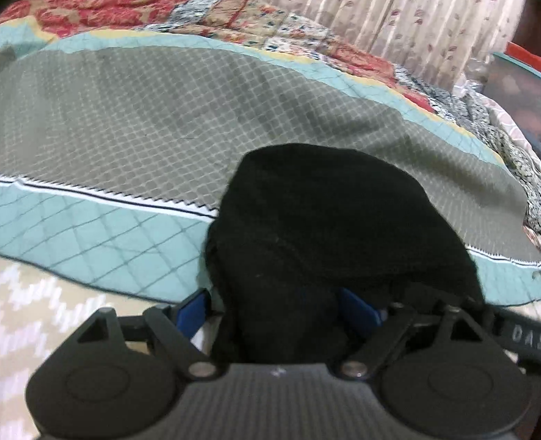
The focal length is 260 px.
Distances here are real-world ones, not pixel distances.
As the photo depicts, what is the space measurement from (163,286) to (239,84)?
227mm

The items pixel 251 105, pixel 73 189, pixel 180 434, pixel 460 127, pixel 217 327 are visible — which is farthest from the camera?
pixel 460 127

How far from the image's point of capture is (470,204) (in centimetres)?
32.3

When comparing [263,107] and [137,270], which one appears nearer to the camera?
[137,270]

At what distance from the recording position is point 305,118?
273 millimetres

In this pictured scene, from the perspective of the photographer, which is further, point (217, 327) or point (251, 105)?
point (251, 105)

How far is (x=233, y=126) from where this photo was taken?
261 millimetres

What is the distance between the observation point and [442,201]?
0.290 meters

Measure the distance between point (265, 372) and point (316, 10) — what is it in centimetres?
106.0

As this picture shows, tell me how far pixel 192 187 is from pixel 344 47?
649mm

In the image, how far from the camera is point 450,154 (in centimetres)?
31.0

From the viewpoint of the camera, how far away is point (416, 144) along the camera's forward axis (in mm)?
294

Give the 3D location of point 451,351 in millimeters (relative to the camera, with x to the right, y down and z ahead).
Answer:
(54, 39, 54)

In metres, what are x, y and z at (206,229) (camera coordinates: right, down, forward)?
(-0.045, 0.007, 0.178)

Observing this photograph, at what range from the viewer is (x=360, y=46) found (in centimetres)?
80.0

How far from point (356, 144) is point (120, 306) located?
287 mm

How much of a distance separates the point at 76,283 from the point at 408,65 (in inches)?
47.85

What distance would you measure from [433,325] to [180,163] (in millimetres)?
221

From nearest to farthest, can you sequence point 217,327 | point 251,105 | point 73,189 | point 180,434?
point 180,434
point 217,327
point 73,189
point 251,105

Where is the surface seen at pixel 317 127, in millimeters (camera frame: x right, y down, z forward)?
(53, -106, 277)

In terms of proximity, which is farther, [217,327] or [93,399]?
[217,327]

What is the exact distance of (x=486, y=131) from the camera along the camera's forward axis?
1.909 ft

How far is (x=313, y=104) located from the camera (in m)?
0.272
